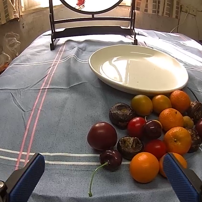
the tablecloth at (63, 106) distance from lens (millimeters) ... 273
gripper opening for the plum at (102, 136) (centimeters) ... 4.1
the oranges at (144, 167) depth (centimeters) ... 15.5
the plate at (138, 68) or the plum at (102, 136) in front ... plum
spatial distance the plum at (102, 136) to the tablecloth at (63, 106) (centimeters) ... 12.5
